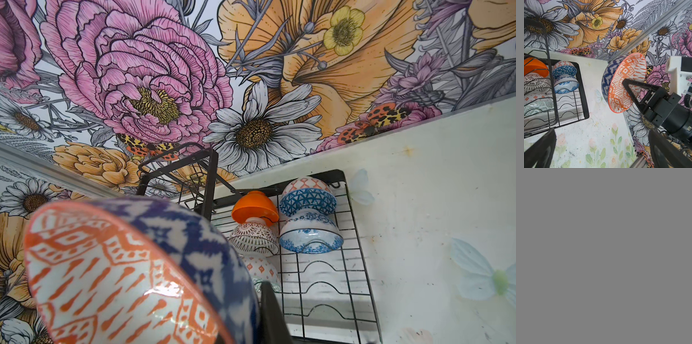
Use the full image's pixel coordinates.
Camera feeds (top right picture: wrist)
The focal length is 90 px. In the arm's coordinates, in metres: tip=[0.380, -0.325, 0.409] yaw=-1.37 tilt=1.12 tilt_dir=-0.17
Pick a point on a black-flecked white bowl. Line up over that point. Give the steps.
Black-flecked white bowl: at (531, 84)
Where the gripper would land: (538, 139)
Gap right in the image: about -0.081 m
Gap up in the image: about 0.152 m
Image right, in the arm's axes = (cos(yaw), sin(yaw)) = (cos(-1.37), sin(-1.37)) = (0.199, -0.980)
Image up, in the arm's axes = (-sin(yaw), cos(yaw)) = (0.980, 0.199)
Move = gap right * image right + gap up * image up = -0.081 * (0.199, -0.980) + 0.152 * (0.980, 0.199) = (0.133, 0.110) m
Target = tip + move = (0.380, -0.325) + (0.133, 0.110) = (0.513, -0.215) m
Length of the move = sqrt(0.133^2 + 0.110^2) = 0.173 m
Lined up before the move (within 0.02 m)? 0.173 >= 0.02, so no
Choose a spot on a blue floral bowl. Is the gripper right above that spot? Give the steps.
Blue floral bowl: at (566, 85)
Where the gripper would land: (538, 139)
Gap right in the image: about 0.054 m
Gap up in the image: about 0.223 m
Image right, in the arm's axes = (cos(yaw), sin(yaw)) = (cos(-1.37), sin(-1.37)) = (0.199, -0.980)
Image up, in the arm's axes = (-sin(yaw), cos(yaw)) = (0.980, 0.199)
Move = gap right * image right + gap up * image up = 0.054 * (0.199, -0.980) + 0.223 * (0.980, 0.199) = (0.229, -0.009) m
Target = tip + move = (0.380, -0.325) + (0.229, -0.009) = (0.609, -0.334) m
Length of the move = sqrt(0.229^2 + (-0.009)^2) = 0.229 m
Lined up (within 0.02 m)? 0.229 >= 0.02, so no
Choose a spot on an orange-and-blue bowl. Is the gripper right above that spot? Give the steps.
Orange-and-blue bowl: at (617, 93)
Where the gripper would land: (538, 139)
Gap right in the image: about 0.093 m
Gap up in the image: about 0.088 m
Image right, in the arm's axes = (cos(yaw), sin(yaw)) = (cos(-1.37), sin(-1.37)) = (0.199, -0.980)
Image up, in the arm's axes = (-sin(yaw), cos(yaw)) = (0.980, 0.199)
Move = gap right * image right + gap up * image up = 0.093 * (0.199, -0.980) + 0.088 * (0.980, 0.199) = (0.105, -0.074) m
Target = tip + move = (0.380, -0.325) + (0.105, -0.074) = (0.485, -0.399) m
Length of the move = sqrt(0.105^2 + (-0.074)^2) = 0.128 m
Lined up (within 0.02 m)? 0.128 >= 0.02, so no
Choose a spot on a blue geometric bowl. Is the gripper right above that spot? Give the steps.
Blue geometric bowl: at (564, 69)
Where the gripper would land: (538, 139)
Gap right in the image: about 0.010 m
Gap up in the image: about 0.252 m
Image right, in the arm's axes = (cos(yaw), sin(yaw)) = (cos(-1.37), sin(-1.37)) = (0.199, -0.980)
Image up, in the arm's axes = (-sin(yaw), cos(yaw)) = (0.980, 0.199)
Move = gap right * image right + gap up * image up = 0.010 * (0.199, -0.980) + 0.252 * (0.980, 0.199) = (0.249, 0.040) m
Target = tip + move = (0.380, -0.325) + (0.249, 0.040) = (0.629, -0.285) m
Length of the move = sqrt(0.249^2 + 0.040^2) = 0.252 m
Lined up (within 0.02 m)? 0.252 >= 0.02, so no
